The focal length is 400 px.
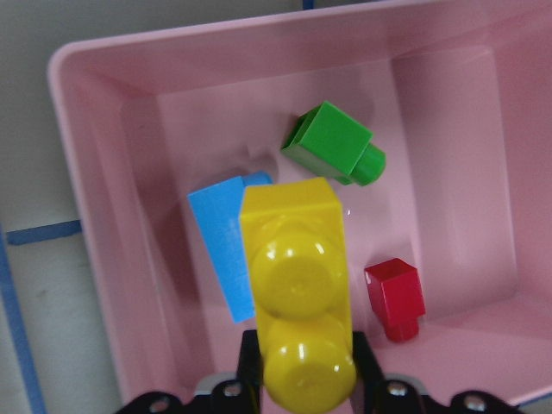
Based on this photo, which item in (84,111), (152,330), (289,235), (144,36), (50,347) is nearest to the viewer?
(289,235)

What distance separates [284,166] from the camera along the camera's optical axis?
30.9 centimetres

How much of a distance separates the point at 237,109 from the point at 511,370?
262 mm

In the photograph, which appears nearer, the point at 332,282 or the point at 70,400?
the point at 332,282

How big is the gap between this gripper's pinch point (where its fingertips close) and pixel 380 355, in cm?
17.6

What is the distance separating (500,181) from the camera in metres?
0.346

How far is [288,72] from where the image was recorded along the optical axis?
0.298 meters

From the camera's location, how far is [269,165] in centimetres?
30.6

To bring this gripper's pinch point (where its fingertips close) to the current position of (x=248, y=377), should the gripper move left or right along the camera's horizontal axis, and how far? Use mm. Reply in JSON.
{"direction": "left", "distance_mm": 22}

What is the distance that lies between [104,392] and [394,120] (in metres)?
0.309

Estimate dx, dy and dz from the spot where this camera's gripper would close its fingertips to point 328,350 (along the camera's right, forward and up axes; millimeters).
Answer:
(4, -29, 11)

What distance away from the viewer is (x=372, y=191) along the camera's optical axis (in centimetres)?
32.4

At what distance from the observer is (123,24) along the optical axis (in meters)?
0.282

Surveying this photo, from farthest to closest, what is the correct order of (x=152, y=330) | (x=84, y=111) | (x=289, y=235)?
(x=152, y=330)
(x=84, y=111)
(x=289, y=235)

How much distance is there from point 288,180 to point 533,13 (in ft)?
0.680

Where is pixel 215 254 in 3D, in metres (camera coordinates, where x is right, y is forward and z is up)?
(-0.043, 0.272, -0.031)

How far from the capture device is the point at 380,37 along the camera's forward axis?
0.256m

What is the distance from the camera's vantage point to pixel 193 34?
192 mm

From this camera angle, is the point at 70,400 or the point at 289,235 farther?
the point at 70,400

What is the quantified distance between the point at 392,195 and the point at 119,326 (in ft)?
0.739

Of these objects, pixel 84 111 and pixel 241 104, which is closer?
pixel 84 111

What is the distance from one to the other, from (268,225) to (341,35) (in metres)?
0.154

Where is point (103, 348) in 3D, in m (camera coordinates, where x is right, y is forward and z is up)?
(-0.131, 0.300, -0.105)

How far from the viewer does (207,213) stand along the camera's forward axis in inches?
10.58

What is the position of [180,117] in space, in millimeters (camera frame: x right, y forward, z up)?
(-71, 291, 66)

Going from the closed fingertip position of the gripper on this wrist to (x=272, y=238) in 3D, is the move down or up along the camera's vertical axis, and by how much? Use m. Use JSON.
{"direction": "up", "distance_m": 0.048}

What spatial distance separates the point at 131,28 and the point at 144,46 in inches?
4.28
